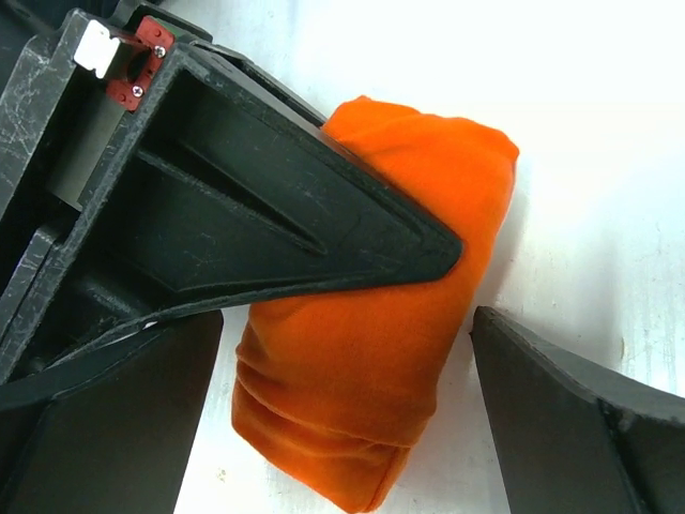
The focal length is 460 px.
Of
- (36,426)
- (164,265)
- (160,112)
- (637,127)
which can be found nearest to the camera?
(36,426)

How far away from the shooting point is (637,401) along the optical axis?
7.1 cm

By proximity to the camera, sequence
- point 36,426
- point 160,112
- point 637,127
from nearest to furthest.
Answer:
point 36,426
point 160,112
point 637,127

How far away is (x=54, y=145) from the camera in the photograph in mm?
101

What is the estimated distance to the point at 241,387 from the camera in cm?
13.8

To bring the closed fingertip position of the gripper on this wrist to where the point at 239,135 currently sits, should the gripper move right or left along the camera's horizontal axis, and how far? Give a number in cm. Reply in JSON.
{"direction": "left", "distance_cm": 2.3}

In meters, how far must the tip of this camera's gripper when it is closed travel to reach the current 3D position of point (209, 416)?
0.079

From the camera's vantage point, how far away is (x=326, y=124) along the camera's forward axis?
0.124 metres

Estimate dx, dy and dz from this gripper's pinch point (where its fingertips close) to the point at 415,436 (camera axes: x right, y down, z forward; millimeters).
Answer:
(19, 30, -25)

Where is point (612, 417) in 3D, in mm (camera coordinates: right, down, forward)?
(39, 23, 65)

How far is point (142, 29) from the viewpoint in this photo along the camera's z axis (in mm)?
100

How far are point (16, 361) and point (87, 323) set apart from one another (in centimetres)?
1.8

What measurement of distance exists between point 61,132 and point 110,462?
0.068m

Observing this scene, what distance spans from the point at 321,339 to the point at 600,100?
4.62 inches

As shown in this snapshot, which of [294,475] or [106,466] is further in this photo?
[294,475]

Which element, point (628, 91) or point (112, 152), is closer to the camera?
point (112, 152)

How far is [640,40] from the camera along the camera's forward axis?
0.472 feet

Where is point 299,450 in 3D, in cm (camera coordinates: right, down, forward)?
(-1.2, 5.2, 12.4)

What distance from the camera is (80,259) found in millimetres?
108

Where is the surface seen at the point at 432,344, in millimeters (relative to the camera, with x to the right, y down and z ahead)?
(24, 23, 121)

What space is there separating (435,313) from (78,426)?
8.1 cm

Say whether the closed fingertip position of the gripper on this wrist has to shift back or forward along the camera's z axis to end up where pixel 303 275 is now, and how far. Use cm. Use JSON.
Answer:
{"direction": "back", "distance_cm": 3.3}

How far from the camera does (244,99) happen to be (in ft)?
0.316

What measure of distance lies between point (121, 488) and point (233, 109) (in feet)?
0.264

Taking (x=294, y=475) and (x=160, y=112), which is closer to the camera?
(x=160, y=112)

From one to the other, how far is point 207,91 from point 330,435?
89 millimetres

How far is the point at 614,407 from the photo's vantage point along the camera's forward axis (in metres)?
0.068
